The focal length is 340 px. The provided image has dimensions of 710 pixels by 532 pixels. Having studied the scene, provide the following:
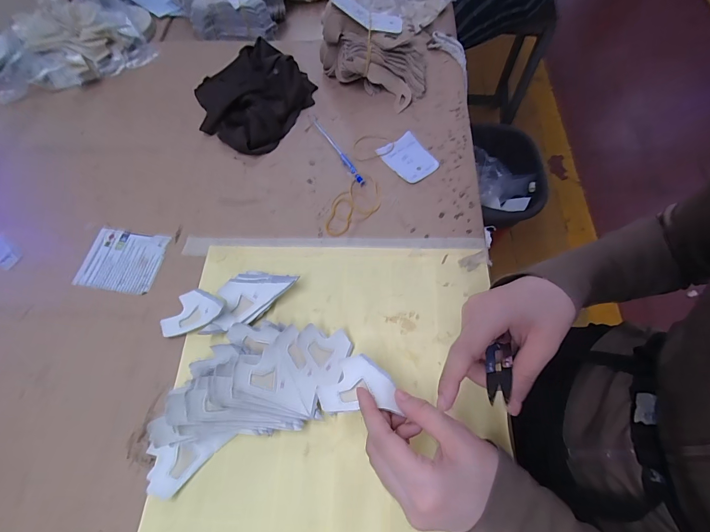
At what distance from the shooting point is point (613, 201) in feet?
4.720

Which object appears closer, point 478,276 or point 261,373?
point 261,373

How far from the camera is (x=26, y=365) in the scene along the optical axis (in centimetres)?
34.4

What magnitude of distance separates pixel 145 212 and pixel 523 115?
1.479 metres

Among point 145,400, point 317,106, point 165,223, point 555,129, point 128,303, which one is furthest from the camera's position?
point 555,129

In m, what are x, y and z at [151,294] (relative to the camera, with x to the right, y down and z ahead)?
(-0.219, 0.031, 0.372)

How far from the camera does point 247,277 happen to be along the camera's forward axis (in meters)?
0.368

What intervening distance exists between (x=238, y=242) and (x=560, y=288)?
1.077 ft

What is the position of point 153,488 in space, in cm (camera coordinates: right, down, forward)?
(-17.0, 18.8, 28.8)

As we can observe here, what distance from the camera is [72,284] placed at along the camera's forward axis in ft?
1.236

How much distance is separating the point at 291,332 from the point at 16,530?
271 millimetres

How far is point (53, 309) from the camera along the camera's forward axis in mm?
364

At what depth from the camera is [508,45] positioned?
1.387 m

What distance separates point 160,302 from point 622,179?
1.819 metres

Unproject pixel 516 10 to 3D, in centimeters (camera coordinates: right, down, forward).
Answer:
(42.5, -67.1, 89.3)

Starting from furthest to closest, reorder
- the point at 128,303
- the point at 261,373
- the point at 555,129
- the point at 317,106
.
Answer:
the point at 555,129 → the point at 317,106 → the point at 128,303 → the point at 261,373

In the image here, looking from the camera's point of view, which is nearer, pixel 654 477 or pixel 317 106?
pixel 654 477

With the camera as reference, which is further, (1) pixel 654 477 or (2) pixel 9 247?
(2) pixel 9 247

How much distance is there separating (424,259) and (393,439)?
0.659ft

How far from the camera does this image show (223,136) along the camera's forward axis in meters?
0.453

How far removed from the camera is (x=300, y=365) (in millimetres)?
316

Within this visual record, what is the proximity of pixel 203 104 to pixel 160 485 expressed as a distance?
1.433 ft

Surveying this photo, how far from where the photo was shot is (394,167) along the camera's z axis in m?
0.433
